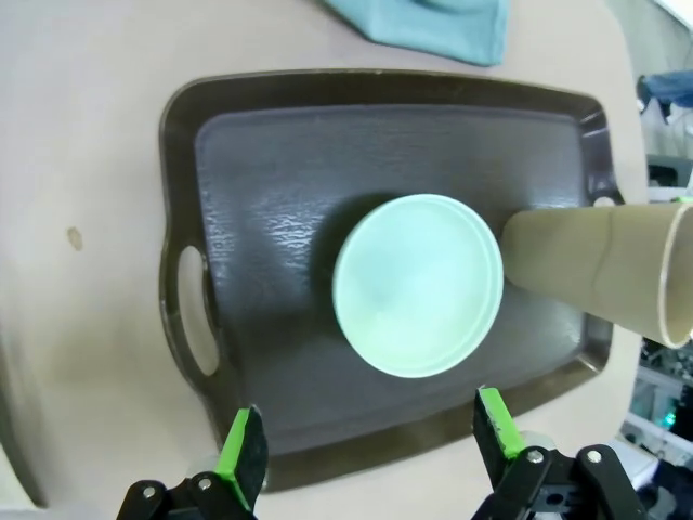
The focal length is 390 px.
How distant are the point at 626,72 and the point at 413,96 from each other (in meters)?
0.42

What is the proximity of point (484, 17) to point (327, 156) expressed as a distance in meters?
0.20

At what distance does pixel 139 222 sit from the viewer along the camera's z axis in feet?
0.72

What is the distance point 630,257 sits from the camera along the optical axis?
0.627 ft

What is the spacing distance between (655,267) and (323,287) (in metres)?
0.22

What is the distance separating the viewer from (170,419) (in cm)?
24.5

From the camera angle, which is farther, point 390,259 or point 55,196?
point 390,259

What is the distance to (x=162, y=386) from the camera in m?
0.24

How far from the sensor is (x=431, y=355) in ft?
0.88

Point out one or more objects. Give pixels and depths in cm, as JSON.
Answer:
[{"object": "tray", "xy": [261, 195], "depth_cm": 24.6}, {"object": "cup", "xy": [591, 276], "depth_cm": 22.4}, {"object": "bowl", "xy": [418, 284], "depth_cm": 27.3}]

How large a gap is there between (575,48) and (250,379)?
489 millimetres

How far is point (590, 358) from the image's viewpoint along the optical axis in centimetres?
40.7

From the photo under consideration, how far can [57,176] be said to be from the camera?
0.19 m

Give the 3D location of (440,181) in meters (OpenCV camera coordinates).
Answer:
(0.079, -0.068, 0.296)

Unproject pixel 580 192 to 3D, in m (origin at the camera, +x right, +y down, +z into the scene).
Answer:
(0.268, -0.084, 0.374)

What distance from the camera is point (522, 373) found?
1.227 ft

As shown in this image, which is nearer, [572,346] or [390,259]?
[390,259]

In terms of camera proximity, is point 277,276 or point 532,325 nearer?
point 277,276
